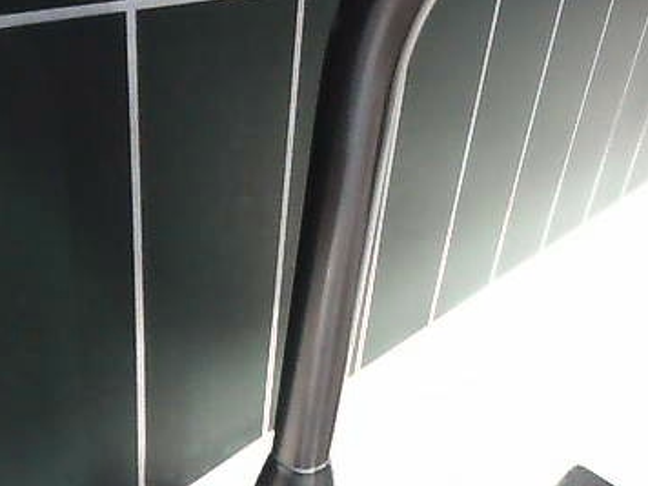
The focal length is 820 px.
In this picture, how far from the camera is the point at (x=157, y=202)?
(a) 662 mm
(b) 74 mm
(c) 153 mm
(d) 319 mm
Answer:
d
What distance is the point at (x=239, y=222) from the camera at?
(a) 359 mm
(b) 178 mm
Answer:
a
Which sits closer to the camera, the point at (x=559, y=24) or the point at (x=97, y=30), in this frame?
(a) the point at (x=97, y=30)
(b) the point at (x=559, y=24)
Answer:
a
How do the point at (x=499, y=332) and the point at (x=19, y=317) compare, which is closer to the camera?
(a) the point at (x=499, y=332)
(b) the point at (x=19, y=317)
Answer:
b
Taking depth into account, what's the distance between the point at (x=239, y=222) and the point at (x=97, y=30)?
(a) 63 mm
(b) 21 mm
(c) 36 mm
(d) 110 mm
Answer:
d
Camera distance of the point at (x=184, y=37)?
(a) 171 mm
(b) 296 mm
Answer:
b
